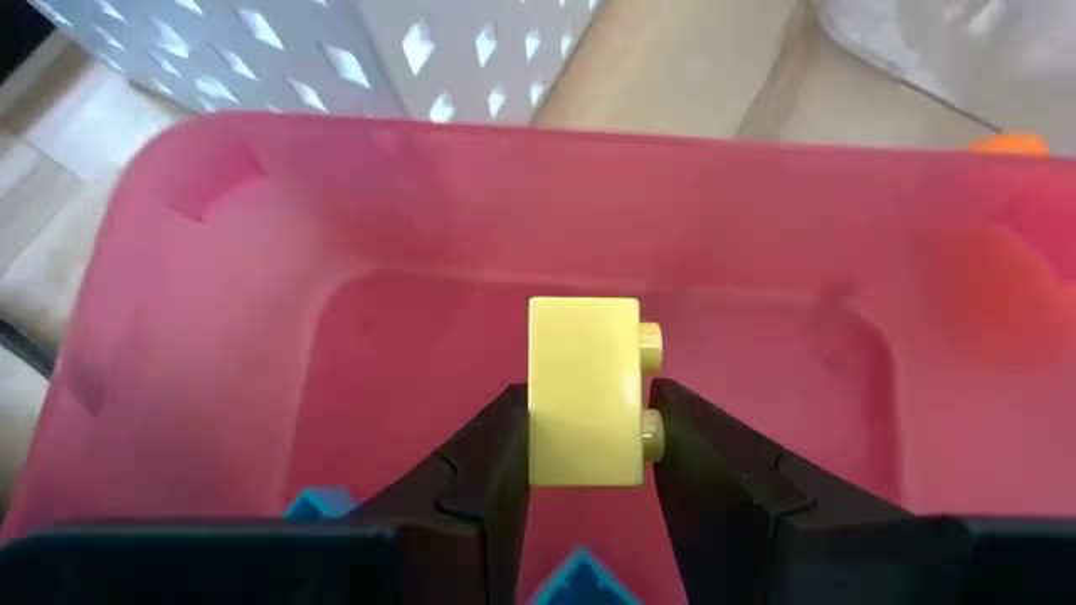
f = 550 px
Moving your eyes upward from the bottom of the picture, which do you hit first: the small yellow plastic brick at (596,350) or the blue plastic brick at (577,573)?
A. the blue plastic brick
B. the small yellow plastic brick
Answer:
A. the blue plastic brick
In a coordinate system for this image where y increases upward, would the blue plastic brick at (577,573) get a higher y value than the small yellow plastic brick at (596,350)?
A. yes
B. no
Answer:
B. no
